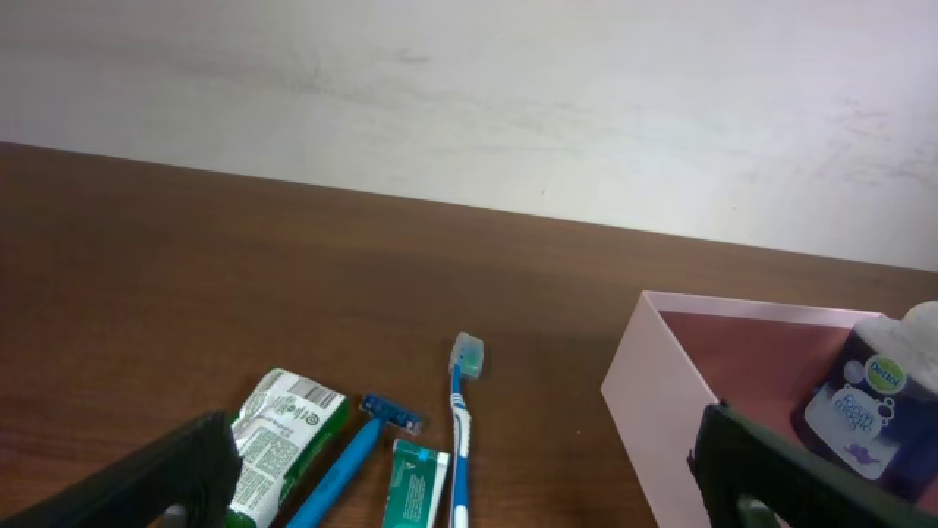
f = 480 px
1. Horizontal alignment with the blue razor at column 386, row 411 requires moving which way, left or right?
Left.
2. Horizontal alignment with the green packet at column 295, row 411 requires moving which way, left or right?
Left.
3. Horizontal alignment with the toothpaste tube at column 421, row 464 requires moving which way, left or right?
Left.
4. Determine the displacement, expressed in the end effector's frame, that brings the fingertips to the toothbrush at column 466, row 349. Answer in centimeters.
Left 0.3 cm, down 14.4 cm and forward 22.4 cm.
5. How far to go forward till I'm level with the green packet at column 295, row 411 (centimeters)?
12.8 cm.
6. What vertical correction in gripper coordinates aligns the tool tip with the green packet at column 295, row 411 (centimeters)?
Down 11.6 cm.
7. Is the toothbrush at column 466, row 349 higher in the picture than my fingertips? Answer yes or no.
Yes.
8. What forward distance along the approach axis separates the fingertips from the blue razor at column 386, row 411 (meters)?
0.158 m.
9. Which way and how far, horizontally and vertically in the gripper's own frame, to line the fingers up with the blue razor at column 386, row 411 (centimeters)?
Left 5.3 cm and down 14.3 cm.
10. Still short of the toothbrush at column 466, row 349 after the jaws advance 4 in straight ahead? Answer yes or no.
Yes.
